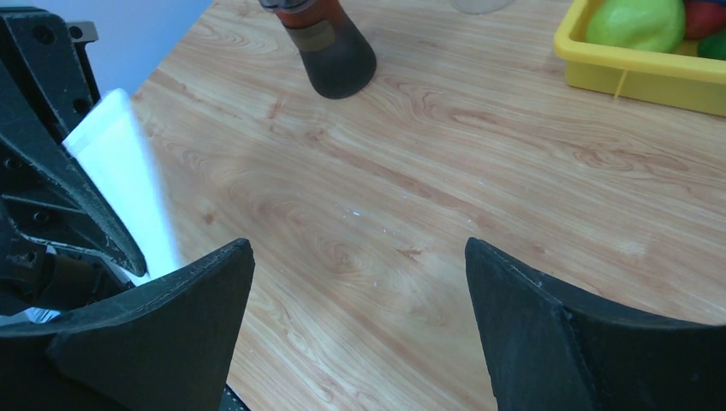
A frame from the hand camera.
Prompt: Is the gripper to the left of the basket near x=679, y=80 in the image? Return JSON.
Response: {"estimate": true}

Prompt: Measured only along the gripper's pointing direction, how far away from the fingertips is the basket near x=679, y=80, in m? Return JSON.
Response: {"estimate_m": 0.181}

